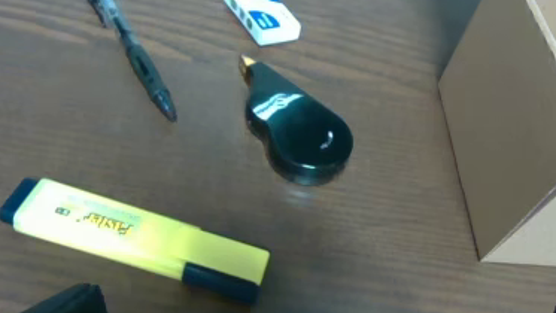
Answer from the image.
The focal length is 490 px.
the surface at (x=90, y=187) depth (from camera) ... 24 centimetres
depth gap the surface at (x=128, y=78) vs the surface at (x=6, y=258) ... 7 centimetres
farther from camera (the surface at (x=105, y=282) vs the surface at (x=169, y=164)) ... The surface at (x=169, y=164)
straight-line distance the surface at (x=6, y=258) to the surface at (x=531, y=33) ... 25 centimetres
